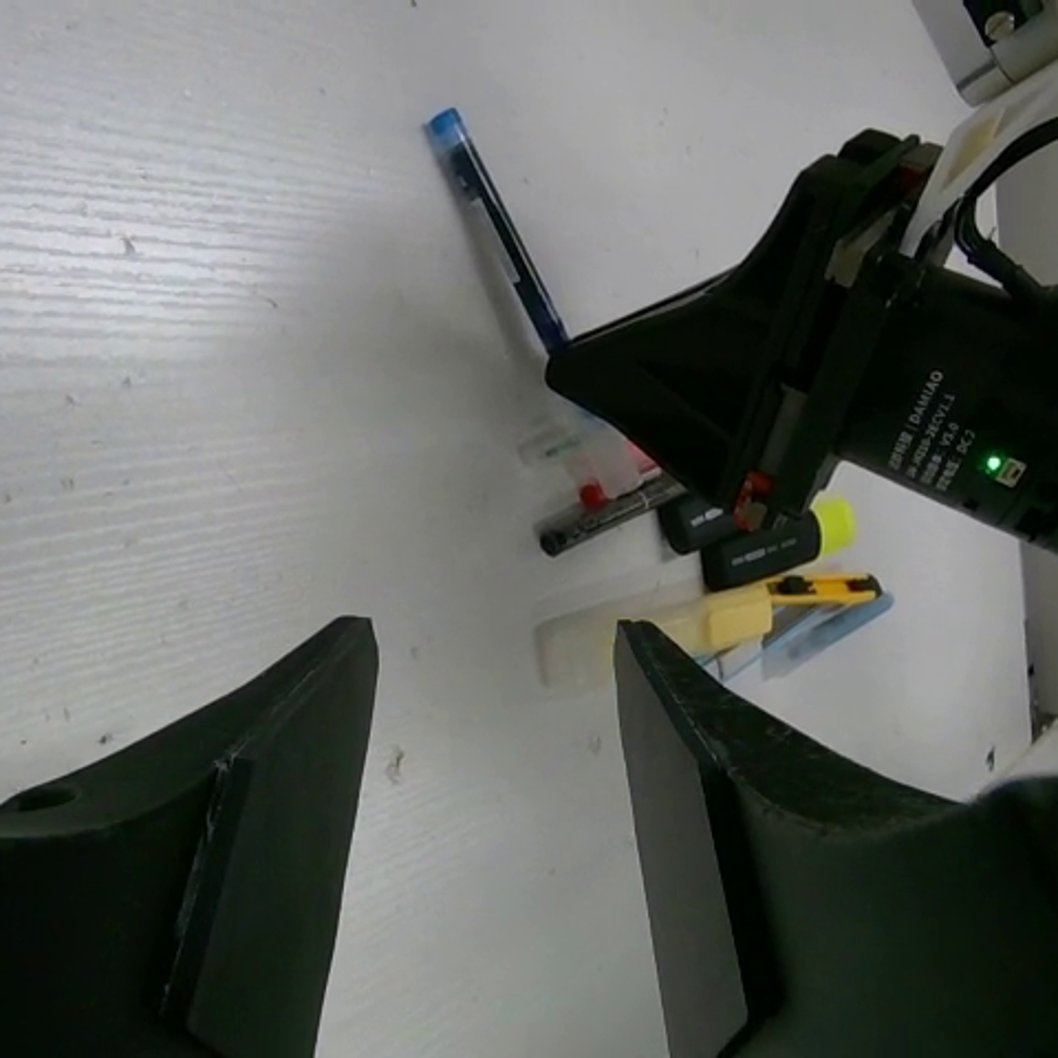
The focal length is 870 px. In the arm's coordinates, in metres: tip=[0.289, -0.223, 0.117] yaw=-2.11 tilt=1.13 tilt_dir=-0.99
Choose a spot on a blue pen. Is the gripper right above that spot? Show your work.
Blue pen: pixel (448, 133)
Going straight down, the gripper lands at: (229, 622)
Error right in the image ≈ 0.067 m
Error up in the image ≈ 0.157 m
Image right, in the arm's axes = (cos(yaw), sin(yaw)) = (cos(-2.11), sin(-2.11)) = (-0.513, -0.858)
Image up, in the arm's axes = (-sin(yaw), cos(yaw)) = (0.858, -0.513)
Move = error right · image right + error up · image up = 0.067 · (-0.513, -0.858) + 0.157 · (0.858, -0.513) = (0.100, -0.138) m
Target = tip + move = (0.289, -0.223) + (0.100, -0.138) = (0.389, -0.361) m
Length of the move = √(0.100² + (-0.138)²) = 0.170 m
Lined up (within 0.02 m)? 0.170 ≥ 0.02, so no
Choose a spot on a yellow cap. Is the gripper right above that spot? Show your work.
Yellow cap: pixel (836, 519)
Going straight down, the gripper lands at: (229, 622)
Error right in the image ≈ 0.301 m
Error up in the image ≈ 0.043 m
Image right, in the arm's axes = (cos(yaw), sin(yaw)) = (cos(-2.11), sin(-2.11)) = (-0.513, -0.858)
Image up, in the arm's axes = (-sin(yaw), cos(yaw)) = (0.858, -0.513)
Move = error right · image right + error up · image up = 0.301 · (-0.513, -0.858) + 0.043 · (0.858, -0.513) = (-0.118, -0.280) m
Target = tip + move = (0.289, -0.223) + (-0.118, -0.280) = (0.171, -0.503) m
Length of the move = √((-0.118)² + (-0.280)²) = 0.304 m
Lined up (within 0.02 m)? 0.304 ≥ 0.02, so no
